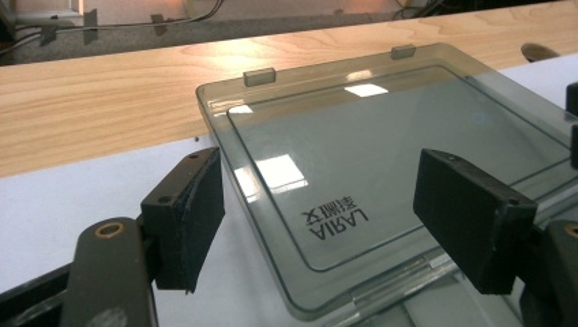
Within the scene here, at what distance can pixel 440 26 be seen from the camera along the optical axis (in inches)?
11.80

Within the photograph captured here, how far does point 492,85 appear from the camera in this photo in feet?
0.71

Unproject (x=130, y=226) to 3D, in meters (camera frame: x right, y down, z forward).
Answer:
(-0.035, 0.014, 0.065)

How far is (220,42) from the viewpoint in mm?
231

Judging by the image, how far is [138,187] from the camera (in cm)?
13.6

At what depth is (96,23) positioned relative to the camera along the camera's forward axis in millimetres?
1199

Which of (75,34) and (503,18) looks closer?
(503,18)

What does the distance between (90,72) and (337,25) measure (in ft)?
4.67

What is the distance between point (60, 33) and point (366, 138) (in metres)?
1.43

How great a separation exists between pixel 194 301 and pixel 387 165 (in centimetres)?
11.8

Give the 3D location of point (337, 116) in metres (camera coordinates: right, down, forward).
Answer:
(0.029, -0.029, 0.181)

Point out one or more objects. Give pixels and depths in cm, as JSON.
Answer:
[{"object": "lid", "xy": [382, 136], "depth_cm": 17.7}]

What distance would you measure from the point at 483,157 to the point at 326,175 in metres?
0.10

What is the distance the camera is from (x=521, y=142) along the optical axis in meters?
0.19

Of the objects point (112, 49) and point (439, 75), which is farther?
point (112, 49)

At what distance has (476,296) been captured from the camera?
0.440 feet

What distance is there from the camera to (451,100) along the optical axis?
0.21m

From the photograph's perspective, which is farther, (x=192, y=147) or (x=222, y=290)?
(x=192, y=147)
